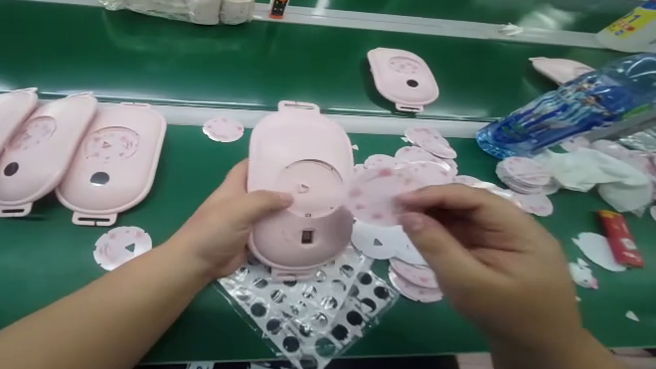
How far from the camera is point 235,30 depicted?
510 millimetres

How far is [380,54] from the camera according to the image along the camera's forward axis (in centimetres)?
52.8

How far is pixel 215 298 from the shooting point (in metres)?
0.280

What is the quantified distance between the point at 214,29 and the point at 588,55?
0.873m

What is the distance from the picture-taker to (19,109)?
9.40 inches

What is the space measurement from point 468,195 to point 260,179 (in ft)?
0.430

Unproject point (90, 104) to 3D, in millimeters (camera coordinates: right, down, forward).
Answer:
(-251, -110, 268)

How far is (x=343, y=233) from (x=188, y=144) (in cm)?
20.9

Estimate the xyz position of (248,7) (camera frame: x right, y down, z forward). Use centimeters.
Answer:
(-12.5, -39.1, 45.9)

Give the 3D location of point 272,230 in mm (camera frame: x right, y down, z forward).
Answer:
(-45, 46, 250)

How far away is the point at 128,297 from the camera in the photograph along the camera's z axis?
188 millimetres

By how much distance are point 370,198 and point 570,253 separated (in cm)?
34.0

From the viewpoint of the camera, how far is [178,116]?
35.0 cm

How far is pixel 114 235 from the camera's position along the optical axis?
265mm

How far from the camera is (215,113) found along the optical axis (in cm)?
37.2

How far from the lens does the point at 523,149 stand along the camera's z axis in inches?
18.80
